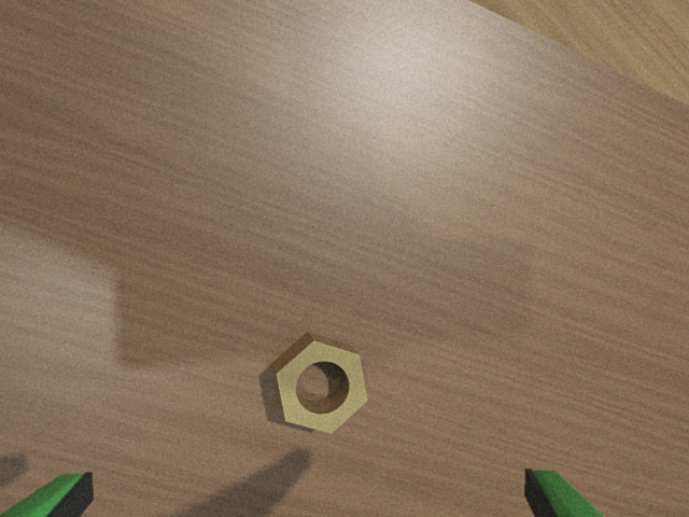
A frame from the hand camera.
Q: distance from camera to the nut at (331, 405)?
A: The nut at (331, 405) lies at roughly 26.1 cm from the camera.
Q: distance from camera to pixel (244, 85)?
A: Pixel (244, 85) lies at roughly 25.3 cm from the camera.
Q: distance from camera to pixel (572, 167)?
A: Pixel (572, 167) lies at roughly 28.2 cm from the camera.
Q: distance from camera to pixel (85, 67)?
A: Pixel (85, 67) lies at roughly 24.2 cm from the camera.
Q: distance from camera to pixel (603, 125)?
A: Pixel (603, 125) lies at roughly 28.2 cm from the camera.
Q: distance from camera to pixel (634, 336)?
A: Pixel (634, 336) lies at roughly 29.6 cm from the camera.
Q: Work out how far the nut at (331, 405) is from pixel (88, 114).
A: A string stretched from the nut at (331, 405) to pixel (88, 114) would measure 14.0 cm.
